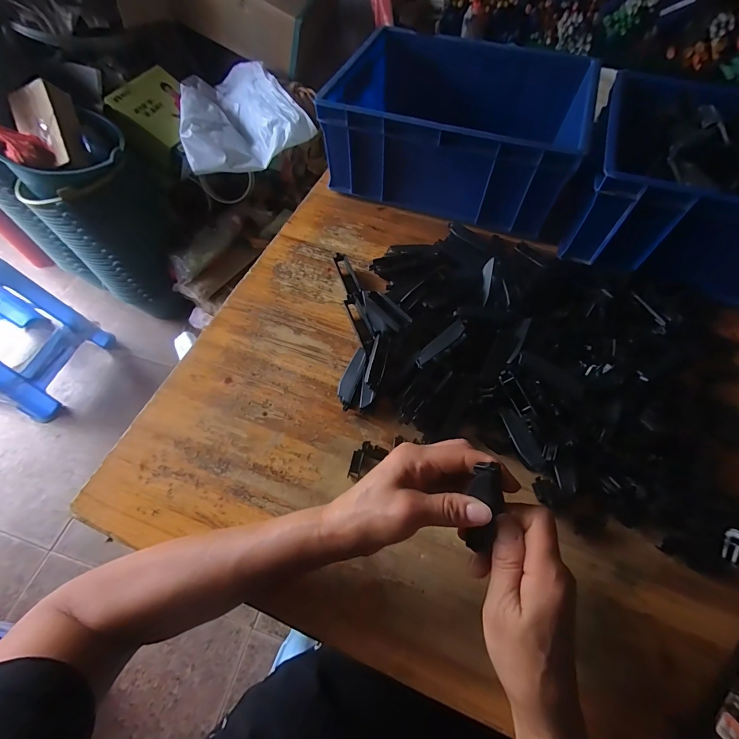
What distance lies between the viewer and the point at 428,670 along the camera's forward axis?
272mm

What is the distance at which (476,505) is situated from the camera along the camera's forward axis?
0.751 ft

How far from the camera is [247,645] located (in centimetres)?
86.2

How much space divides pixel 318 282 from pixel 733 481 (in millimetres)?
482

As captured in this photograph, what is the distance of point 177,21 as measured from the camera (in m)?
1.134

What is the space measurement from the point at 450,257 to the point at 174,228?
1.145 metres

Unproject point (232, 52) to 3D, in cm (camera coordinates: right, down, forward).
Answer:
(-48.4, -111.8, 125.6)

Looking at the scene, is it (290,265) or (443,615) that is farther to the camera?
(290,265)

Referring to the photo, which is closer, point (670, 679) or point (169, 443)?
point (670, 679)

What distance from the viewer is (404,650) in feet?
0.915

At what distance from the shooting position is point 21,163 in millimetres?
870

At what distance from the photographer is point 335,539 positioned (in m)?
0.240

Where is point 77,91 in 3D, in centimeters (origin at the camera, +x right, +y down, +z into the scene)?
(-83.0, -79.0, 101.2)

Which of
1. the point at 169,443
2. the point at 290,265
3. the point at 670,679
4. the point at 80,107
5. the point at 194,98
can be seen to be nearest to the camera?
the point at 670,679

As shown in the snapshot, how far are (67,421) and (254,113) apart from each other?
3.875 feet

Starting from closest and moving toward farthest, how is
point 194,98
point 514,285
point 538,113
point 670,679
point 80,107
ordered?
1. point 670,679
2. point 514,285
3. point 538,113
4. point 80,107
5. point 194,98

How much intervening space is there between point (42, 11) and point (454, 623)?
67.56 inches

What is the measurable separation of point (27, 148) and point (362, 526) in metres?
1.251

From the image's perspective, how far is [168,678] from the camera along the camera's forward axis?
0.830m

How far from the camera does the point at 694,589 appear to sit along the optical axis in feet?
0.960

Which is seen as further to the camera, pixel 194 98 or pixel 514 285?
pixel 194 98

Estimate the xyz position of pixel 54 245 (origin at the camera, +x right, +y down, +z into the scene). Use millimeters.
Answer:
(-1076, -425, 1215)

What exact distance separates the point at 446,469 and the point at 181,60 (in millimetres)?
1607
